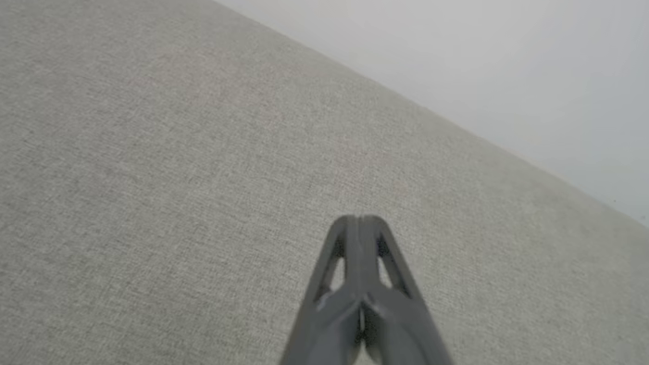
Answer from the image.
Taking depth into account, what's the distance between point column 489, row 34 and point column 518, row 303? 44.4 cm
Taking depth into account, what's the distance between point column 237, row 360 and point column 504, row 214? 25.0 cm
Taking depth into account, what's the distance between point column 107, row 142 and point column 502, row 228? 27.6 cm
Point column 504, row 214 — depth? 36.5 cm
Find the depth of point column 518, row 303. 29.2 cm
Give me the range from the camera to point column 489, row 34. 61.5 cm
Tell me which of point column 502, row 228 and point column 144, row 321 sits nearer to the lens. point column 144, row 321
